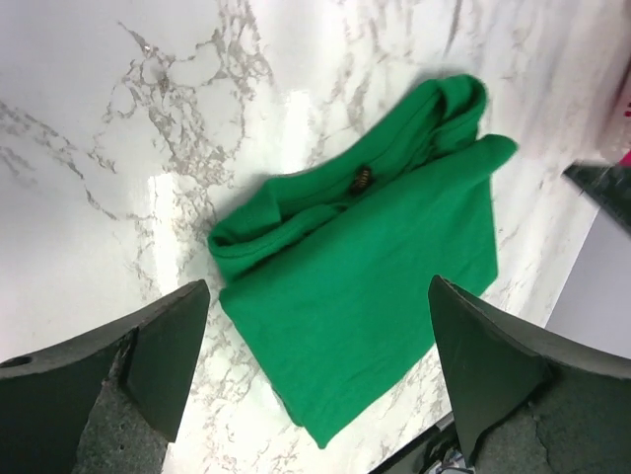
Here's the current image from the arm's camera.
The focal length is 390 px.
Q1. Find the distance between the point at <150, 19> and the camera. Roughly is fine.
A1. Around 6 inches.

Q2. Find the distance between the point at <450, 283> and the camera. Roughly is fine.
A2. Around 5 inches.

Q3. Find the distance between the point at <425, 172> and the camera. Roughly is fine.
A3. Around 10 inches.

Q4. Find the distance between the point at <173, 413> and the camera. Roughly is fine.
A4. Around 4 inches.

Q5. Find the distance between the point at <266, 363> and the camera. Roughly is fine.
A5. Around 9 inches.

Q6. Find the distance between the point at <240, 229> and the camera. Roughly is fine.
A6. Around 8 inches.

